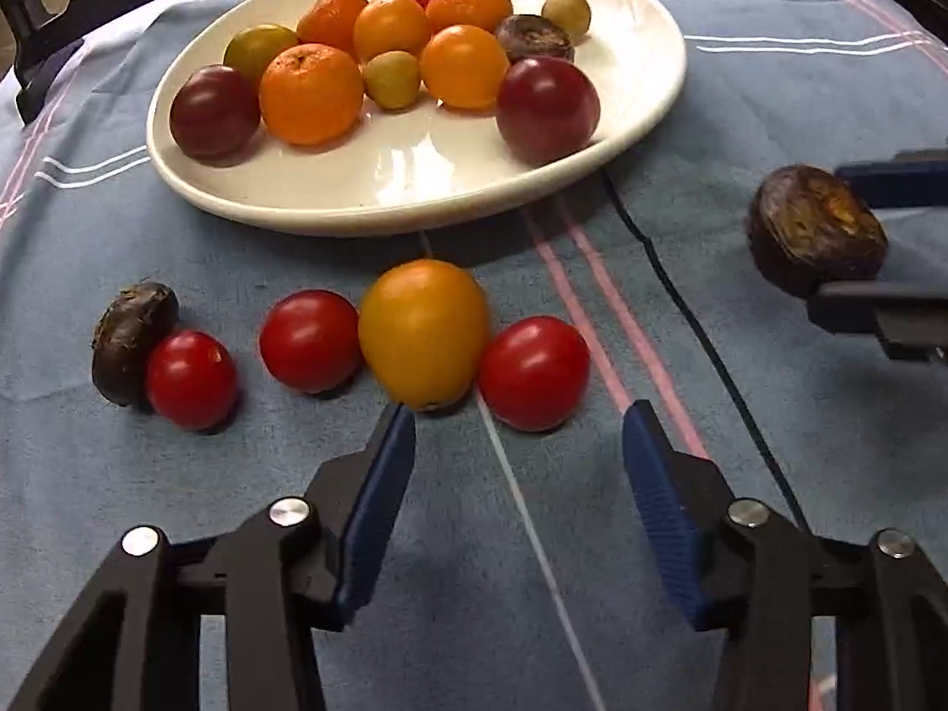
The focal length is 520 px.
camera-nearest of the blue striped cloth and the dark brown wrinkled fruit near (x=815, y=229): the dark brown wrinkled fruit
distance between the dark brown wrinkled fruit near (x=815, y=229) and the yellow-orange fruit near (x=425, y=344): 10.6 cm
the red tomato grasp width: 2.7 cm
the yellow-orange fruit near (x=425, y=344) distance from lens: 12.8 cm
